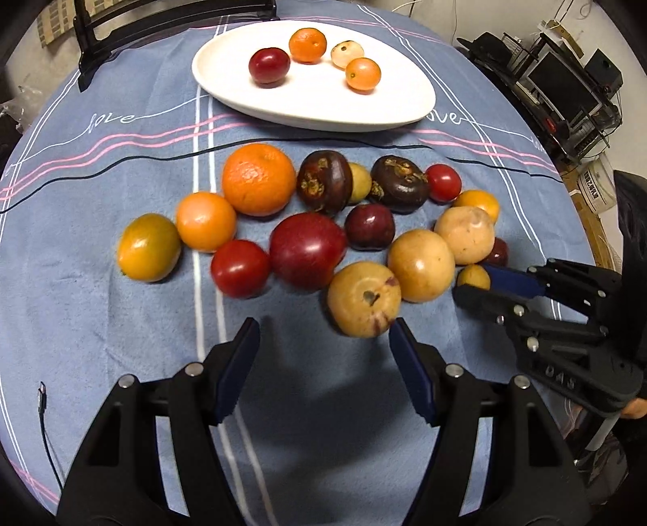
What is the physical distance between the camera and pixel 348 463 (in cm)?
10.7

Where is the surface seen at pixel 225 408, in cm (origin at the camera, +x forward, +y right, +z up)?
(6.7, -3.2, -5.1)

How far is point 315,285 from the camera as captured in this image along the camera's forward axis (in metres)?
0.12

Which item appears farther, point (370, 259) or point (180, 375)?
point (370, 259)

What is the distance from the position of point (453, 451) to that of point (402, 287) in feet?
0.34

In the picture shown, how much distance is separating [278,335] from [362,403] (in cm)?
6.2

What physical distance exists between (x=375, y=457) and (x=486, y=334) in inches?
4.60

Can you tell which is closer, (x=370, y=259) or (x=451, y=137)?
(x=370, y=259)

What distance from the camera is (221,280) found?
11.7 centimetres

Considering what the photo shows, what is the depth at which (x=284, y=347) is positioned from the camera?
128 millimetres

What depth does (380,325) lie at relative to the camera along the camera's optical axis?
0.12 m

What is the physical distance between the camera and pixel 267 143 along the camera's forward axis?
6.82 inches

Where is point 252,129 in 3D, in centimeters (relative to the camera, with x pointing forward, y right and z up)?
(17.3, -5.6, 10.1)

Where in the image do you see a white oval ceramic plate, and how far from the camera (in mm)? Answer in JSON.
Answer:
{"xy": [364, 108], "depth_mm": 204}

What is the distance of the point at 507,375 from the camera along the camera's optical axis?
0.14 m

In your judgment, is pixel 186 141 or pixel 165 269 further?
pixel 186 141

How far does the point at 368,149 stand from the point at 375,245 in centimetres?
9.0

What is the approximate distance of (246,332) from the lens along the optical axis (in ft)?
0.32
